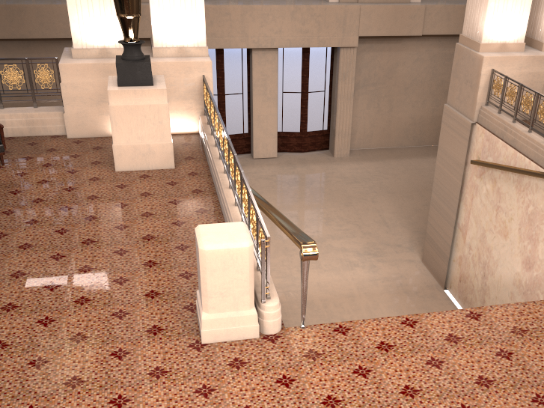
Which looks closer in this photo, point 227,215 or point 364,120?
point 227,215

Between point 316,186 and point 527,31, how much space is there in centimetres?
622

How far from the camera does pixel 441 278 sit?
11.5 m

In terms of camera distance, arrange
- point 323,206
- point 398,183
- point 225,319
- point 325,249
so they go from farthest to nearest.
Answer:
point 398,183
point 323,206
point 325,249
point 225,319

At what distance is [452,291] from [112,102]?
6531mm

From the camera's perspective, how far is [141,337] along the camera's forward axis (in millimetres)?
5023

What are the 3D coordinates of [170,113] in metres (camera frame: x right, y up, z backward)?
(-1.38, 1.21, -9.35)

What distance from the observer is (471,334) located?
5.06 m

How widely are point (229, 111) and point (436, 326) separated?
40.7 ft

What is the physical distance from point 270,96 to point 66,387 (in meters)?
12.8

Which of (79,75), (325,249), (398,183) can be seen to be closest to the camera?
(79,75)

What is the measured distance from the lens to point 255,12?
1563cm

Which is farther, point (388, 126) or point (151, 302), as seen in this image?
point (388, 126)

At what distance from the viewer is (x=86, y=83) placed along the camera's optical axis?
9015mm

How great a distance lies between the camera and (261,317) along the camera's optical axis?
5023mm

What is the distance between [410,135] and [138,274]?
1353cm

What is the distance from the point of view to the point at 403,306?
35.7 feet

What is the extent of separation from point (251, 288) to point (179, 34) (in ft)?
17.5

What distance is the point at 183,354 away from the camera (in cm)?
482

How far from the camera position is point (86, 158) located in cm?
855

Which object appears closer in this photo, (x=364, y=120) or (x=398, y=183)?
(x=398, y=183)

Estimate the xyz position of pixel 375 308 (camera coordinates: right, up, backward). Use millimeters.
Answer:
(1723, -1736, -10829)

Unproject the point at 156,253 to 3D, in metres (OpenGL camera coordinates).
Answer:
(-1.09, -0.47, -6.27)
